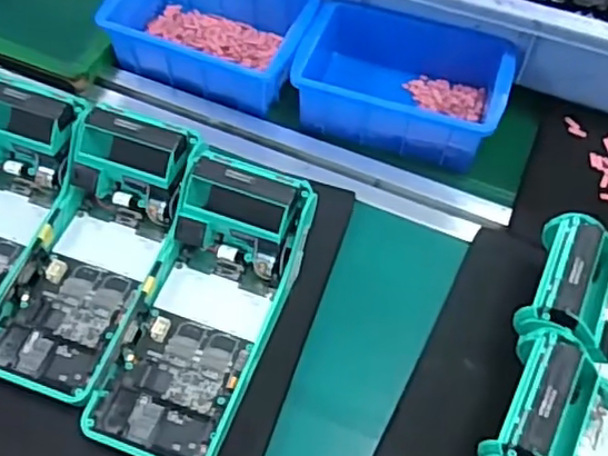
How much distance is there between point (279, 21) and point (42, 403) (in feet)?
1.086

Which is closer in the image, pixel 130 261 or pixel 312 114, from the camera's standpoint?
pixel 130 261

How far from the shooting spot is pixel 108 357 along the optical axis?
37.2 centimetres

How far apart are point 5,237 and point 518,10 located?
36.2cm

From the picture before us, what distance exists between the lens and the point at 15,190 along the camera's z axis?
17.23 inches

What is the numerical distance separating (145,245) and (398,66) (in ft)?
0.820

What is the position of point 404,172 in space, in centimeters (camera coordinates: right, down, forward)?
(7.3, -4.0, 49.6)

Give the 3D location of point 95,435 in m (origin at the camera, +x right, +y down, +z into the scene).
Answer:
(-0.109, 0.108, 0.354)

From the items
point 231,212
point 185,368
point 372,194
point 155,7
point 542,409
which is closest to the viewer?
point 542,409

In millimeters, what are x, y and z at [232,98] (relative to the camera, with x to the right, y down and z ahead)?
(-53, -95, 503)

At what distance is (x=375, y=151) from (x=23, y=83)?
24.0 centimetres

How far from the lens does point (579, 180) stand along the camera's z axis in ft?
1.567

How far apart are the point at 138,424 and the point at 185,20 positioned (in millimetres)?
326

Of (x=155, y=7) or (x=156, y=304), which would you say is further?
(x=155, y=7)

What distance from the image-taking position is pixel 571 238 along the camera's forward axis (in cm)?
37.2

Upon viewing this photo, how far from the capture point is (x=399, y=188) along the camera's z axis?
0.486 metres

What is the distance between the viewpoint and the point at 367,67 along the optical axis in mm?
539

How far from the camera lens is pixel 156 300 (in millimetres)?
398

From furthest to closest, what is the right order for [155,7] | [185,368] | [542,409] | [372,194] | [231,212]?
1. [155,7]
2. [372,194]
3. [231,212]
4. [185,368]
5. [542,409]

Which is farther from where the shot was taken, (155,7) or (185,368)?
(155,7)

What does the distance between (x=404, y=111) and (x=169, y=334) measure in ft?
0.715

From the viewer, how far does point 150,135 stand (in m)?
0.391

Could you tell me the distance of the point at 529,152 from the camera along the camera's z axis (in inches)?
19.59
